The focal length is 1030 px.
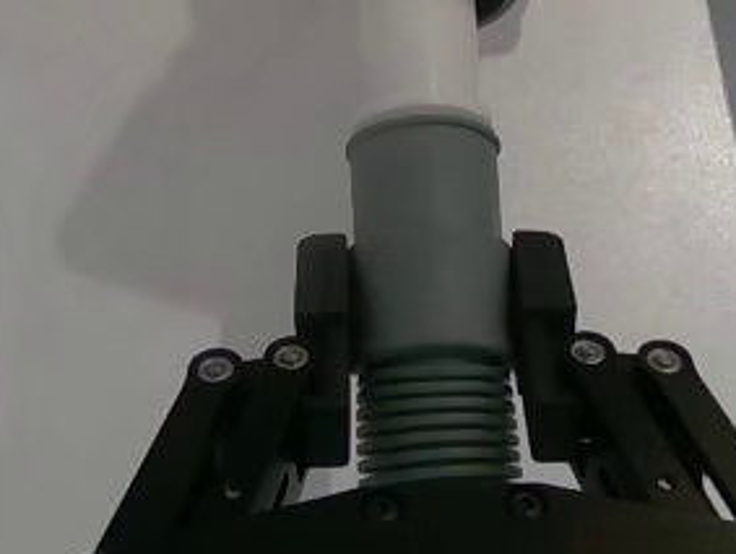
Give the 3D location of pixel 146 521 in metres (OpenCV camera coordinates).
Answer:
(-0.027, 0.030, 0.131)

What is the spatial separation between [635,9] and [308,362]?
15.3 cm

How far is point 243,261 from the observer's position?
0.256 meters

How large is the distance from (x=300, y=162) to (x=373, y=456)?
0.386 ft

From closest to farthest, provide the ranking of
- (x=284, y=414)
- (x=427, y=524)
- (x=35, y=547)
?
(x=427, y=524), (x=284, y=414), (x=35, y=547)

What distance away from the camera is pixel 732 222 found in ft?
0.813

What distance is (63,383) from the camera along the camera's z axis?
0.248 m

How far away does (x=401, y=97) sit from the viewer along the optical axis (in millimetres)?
170

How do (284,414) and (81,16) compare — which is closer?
(284,414)

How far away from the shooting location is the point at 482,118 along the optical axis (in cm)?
17.3

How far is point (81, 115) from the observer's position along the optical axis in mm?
269

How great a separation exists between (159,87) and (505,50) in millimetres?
92

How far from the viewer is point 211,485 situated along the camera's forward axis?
0.143 meters

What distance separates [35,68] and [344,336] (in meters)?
0.155

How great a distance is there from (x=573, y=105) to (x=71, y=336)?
0.448 ft

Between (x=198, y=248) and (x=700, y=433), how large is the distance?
14.7 cm

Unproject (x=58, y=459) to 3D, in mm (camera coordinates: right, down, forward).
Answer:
(-71, 41, 243)

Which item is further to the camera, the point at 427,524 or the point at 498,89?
the point at 498,89

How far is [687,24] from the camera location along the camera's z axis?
0.257m

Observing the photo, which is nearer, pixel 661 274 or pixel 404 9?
pixel 404 9

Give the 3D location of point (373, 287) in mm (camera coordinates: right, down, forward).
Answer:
(1, 1, 166)

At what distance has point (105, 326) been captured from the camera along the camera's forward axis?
9.95 inches

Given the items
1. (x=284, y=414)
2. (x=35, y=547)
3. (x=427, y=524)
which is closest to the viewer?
(x=427, y=524)
